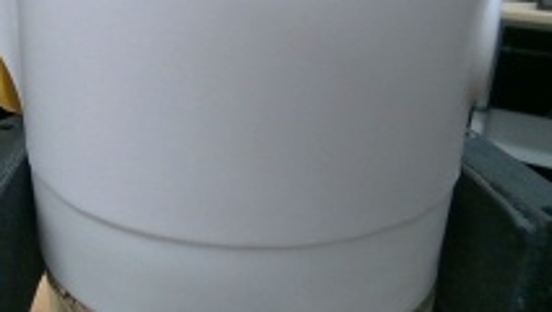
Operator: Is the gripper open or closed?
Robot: It is open, at least wide enough for the white object to fit between its fingers.
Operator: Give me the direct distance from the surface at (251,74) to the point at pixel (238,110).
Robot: 4 mm.
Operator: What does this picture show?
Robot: A close-up of a smooth white rounded object, with a curved line near its bottom, sitting between two dark gripper fingers.
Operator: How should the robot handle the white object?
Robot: Hold it evenly from both sides with gentle pressure so it isn't squashed or dropped.
